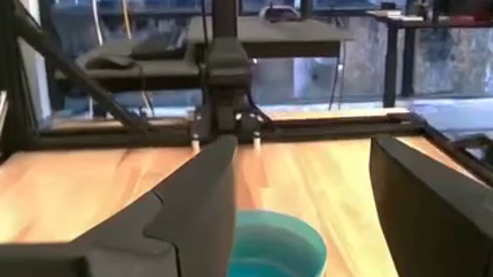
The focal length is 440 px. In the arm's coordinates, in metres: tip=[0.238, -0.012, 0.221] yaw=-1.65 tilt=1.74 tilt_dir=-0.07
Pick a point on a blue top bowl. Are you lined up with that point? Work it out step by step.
Blue top bowl: at (267, 258)
Where the gripper would land if it went straight down: below the image
Error right in the image ≈ -0.007 m
Error up in the image ≈ 0.233 m
Image right, in the arm's axes = (cos(yaw), sin(yaw)) = (cos(-1.65), sin(-1.65)) = (-0.079, -0.997)
Image up, in the arm's axes = (-sin(yaw), cos(yaw)) = (0.997, -0.079)
Move = error right × image right + error up × image up = -0.007 × (-0.079, -0.997) + 0.233 × (0.997, -0.079) = (0.233, -0.011) m
Target = tip + move = (0.238, -0.012) + (0.233, -0.011) = (0.471, -0.023) m
Distance to move = √(0.233² + (-0.011)²) = 0.233 m
Lined up (within 0.02 m)? 0.233 ≥ 0.02, so no
